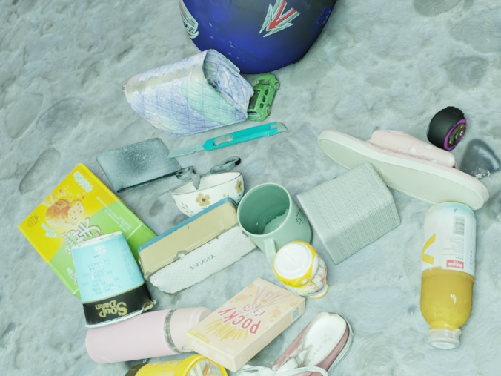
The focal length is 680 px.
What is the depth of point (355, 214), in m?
0.912
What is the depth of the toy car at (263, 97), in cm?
115.3
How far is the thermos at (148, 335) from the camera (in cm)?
99.0
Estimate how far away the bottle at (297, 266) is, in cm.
92.5
